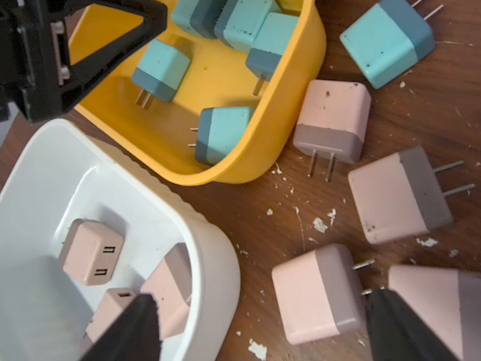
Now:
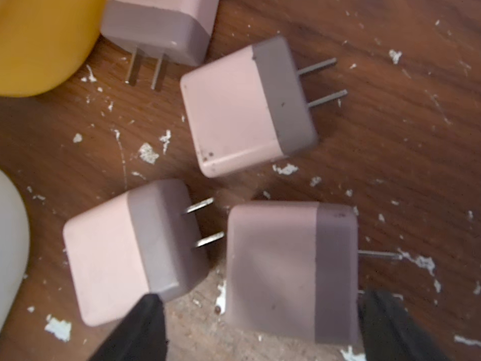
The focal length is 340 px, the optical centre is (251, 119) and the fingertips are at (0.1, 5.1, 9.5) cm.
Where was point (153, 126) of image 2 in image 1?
[322, 206]
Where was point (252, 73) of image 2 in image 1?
[400, 172]
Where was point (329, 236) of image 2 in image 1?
[470, 294]
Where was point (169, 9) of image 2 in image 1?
[339, 129]
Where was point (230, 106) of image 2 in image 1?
[386, 194]
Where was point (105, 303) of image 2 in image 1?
[303, 327]
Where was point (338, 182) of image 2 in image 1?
[474, 254]
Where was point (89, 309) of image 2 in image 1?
[291, 330]
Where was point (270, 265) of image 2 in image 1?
[423, 312]
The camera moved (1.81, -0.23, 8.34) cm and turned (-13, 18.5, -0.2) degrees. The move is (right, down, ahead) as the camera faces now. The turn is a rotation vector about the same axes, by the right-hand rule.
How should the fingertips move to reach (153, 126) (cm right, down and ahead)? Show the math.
In image 1: (322, 206)
Lens distortion: small
Without the rotation = (322, 206) rotated by (13, -18.5, 0.2) degrees = (210, 126)
Disparity in x = 210 - 153 = 57 px
Pixels from centre = 210 - 251 = -41 px
Depth = (focal length × move right - pixels from centre × move ahead) / disparity = (340 × 1.81 - (-41) × 8.34) / 57 = (615.4 - (-341.94)) / 57 = 957.34 / 57 = 16.8 cm
Right of the camera = (x - centre x) × depth / focal length = (153 - 251) × 16.8 / 340 = -4.8 cm
Down from the camera = (y - centre y) × depth / focal length = (126 - 119) × 16.8 / 340 = 0.3 cm
Offset = (right, down, depth) - fingertips = (-4.8, 0.3, 16.8) - (0.1, 5.1, 9.5) = (-4.9, -4.8, 7.3) cm
Between the fingers? no
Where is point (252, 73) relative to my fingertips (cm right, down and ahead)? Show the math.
In image 1: (400, 172)
Lens distortion: small
Without the rotation = (400, 172) rotated by (13, -18.5, 0.2) degrees = (281, 93)
Disparity in x = 281 - 252 = 29 px
Pixels from centre = 281 - 251 = 30 px
Depth = (focal length × move right - pixels from centre × move ahead) / disparity = (340 × 1.81 - 30 × 8.34) / 29 = (615.4 - 250.2) / 29 = 365.2 / 29 = 12.6 cm
Right of the camera = (x - centre x) × depth / focal length = (252 - 251) × 12.6 / 340 = 0.0 cm
Down from the camera = (y - centre y) × depth / focal length = (73 - 119) × 12.6 / 340 = -1.7 cm
Offset = (right, down, depth) - fingertips = (0.0, -1.7, 12.6) - (0.1, 5.1, 9.5) = (-0.1, -6.8, 3.1) cm
Between the fingers? no
